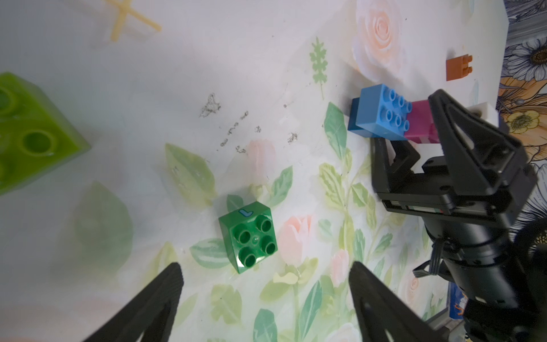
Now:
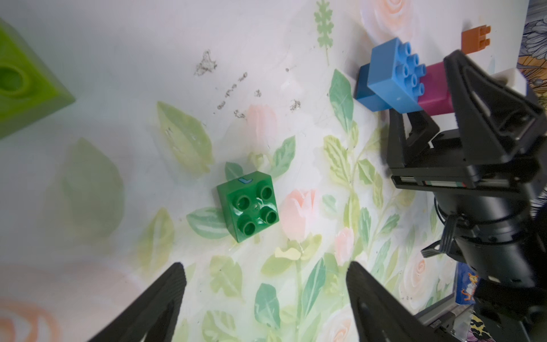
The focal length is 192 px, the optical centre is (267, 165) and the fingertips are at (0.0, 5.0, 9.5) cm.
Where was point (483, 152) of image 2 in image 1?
[468, 184]
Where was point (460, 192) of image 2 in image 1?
[444, 218]
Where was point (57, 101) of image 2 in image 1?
[76, 152]
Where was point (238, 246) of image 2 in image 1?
[238, 275]
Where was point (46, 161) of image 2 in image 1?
[61, 204]
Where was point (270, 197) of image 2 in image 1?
[269, 229]
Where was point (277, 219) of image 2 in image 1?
[276, 249]
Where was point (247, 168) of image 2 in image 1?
[247, 199]
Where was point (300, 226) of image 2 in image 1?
[297, 251]
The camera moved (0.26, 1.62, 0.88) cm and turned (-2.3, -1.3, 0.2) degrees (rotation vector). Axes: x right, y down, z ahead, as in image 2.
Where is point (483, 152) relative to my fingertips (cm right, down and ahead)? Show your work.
Same point in image 1: (468, 184)
Lens distortion: small, but non-square pixels can throw off triangulation
Estimated depth ~ 14.4 cm
Right of the camera = (x - centre x) * depth / focal length = (483 - 267) * 14.4 / 192 = 16.2 cm
Down from the camera = (y - centre y) * depth / focal length = (152 - 165) * 14.4 / 192 = -1.0 cm
Offset = (right, down, depth) - fingertips = (16.2, -1.0, 14.4) - (0.0, 5.0, 9.5) = (16.2, -6.0, 4.9) cm
Is that point where the fingertips would close? no
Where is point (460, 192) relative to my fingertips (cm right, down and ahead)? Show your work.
Same point in image 1: (444, 218)
Lens distortion: small, but non-square pixels can throw off triangulation
Estimated depth ~ 17.1 cm
Right of the camera ~ 17.3 cm
Down from the camera ~ 2.3 cm
Offset = (right, down, depth) - fingertips = (17.3, 2.3, 17.1) - (0.0, 5.0, 9.5) = (17.3, -2.7, 7.6) cm
Is that point where the fingertips would close? no
